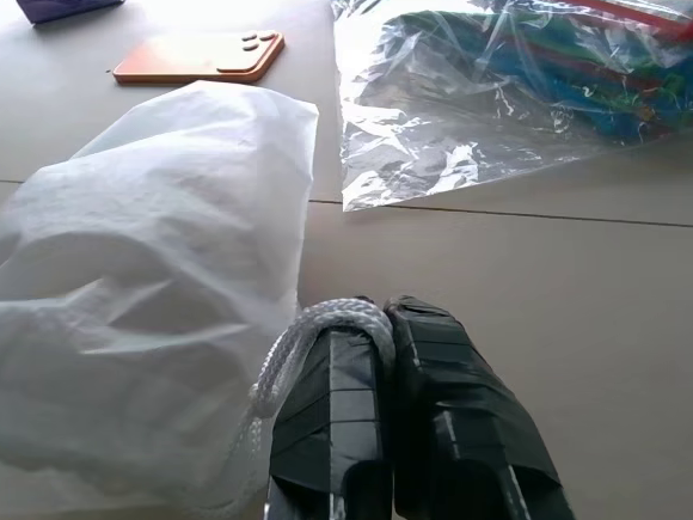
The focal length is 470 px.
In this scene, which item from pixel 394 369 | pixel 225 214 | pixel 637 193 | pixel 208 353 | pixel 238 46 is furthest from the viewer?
pixel 238 46

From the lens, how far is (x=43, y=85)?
1.334 ft

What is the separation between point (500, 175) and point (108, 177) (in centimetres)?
19.6

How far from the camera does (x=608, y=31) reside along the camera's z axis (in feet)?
0.865

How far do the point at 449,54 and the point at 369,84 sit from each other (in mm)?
55

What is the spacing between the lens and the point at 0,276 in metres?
0.121

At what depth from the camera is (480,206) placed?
0.249 meters

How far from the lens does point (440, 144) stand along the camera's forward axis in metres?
0.280

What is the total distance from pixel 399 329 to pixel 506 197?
0.629 feet

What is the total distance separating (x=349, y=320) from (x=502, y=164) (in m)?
0.214

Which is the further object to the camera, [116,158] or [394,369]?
[116,158]

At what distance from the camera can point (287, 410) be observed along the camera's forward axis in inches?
2.60

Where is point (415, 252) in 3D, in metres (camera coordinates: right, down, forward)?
(0.034, -0.003, 0.237)

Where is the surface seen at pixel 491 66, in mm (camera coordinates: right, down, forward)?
(91, -121, 300)

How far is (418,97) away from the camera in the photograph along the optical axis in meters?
0.304

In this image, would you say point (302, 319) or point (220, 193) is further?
point (220, 193)

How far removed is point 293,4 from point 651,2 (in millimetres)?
292

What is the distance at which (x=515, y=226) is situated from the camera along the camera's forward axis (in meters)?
0.237

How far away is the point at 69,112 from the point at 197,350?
13.90 inches

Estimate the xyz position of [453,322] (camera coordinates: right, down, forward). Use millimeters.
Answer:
(18, 11, 81)

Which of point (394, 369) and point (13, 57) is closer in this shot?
point (394, 369)

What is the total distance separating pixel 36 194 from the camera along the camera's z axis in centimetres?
14.2

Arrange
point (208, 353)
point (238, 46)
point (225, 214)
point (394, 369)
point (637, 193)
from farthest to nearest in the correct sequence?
point (238, 46) → point (637, 193) → point (225, 214) → point (208, 353) → point (394, 369)
